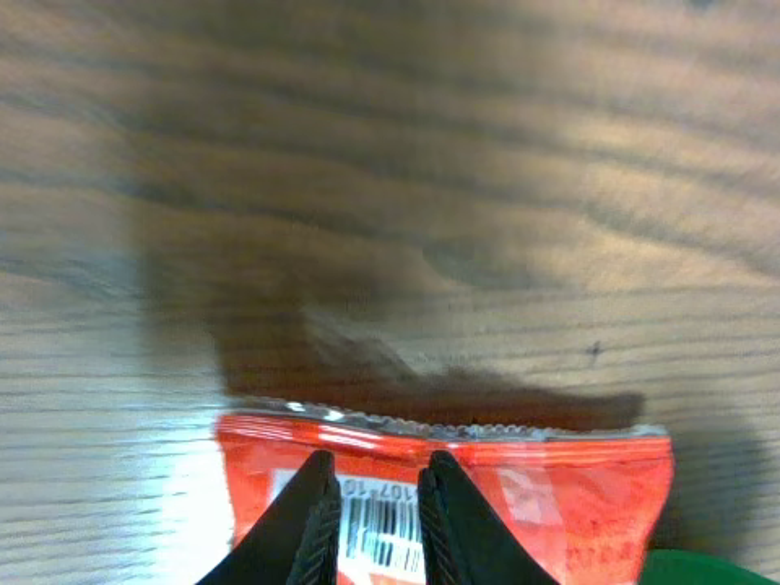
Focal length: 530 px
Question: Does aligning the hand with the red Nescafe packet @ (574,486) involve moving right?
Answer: yes

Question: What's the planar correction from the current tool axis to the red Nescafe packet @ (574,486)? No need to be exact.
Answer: The alignment correction needed for the red Nescafe packet @ (574,486) in the gripper's frame is 0.05 m right and 0.02 m down.

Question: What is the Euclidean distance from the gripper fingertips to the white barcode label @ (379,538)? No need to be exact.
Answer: The white barcode label @ (379,538) is 0.02 m away.

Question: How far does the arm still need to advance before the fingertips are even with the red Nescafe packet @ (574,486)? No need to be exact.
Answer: About 0.02 m.

